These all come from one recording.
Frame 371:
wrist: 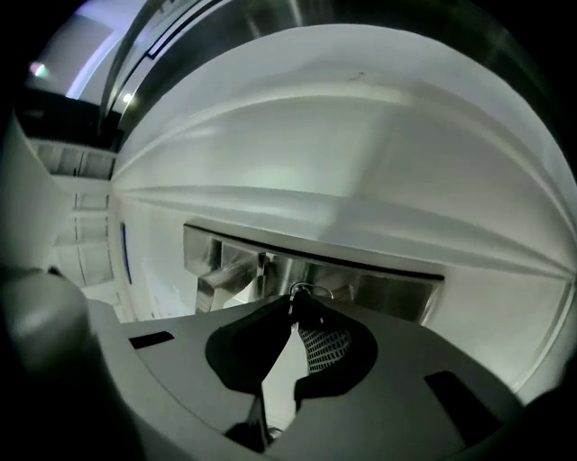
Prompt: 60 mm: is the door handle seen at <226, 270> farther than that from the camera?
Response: Yes

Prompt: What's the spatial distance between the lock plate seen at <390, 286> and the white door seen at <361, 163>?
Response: 105 mm

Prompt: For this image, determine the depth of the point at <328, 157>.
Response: 81 mm

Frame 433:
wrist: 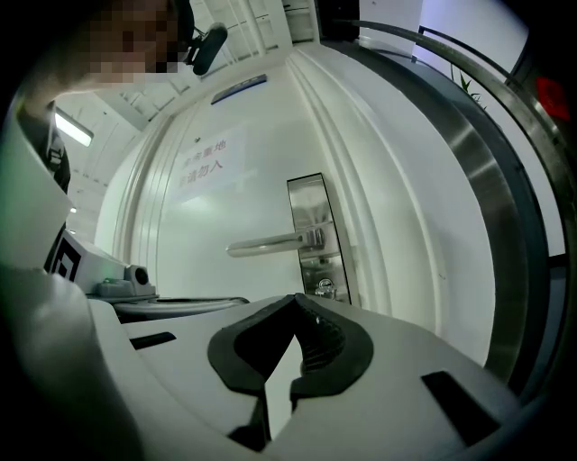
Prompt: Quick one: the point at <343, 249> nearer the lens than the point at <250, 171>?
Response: Yes

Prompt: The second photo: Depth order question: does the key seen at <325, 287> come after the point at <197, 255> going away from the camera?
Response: No

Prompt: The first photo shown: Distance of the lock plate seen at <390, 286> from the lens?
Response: 100 mm

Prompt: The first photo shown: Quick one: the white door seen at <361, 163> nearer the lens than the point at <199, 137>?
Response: Yes

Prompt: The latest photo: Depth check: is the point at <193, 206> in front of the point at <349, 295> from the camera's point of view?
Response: No

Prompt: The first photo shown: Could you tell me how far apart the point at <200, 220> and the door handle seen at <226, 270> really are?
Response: 95 mm

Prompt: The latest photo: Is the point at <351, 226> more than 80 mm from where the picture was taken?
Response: Yes

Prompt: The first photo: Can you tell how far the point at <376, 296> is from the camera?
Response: 103 mm

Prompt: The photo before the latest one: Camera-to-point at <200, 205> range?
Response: 126 mm

